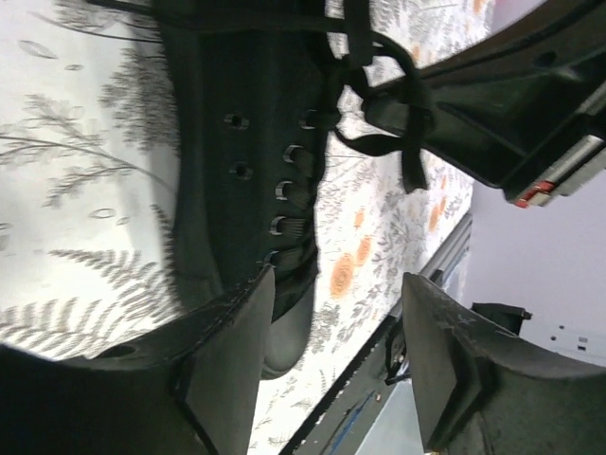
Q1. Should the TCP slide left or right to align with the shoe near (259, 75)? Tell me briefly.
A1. Left!

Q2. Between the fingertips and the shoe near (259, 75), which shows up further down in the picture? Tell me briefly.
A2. The fingertips are further down in the picture.

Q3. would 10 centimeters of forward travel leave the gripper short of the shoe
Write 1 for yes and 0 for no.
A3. 0

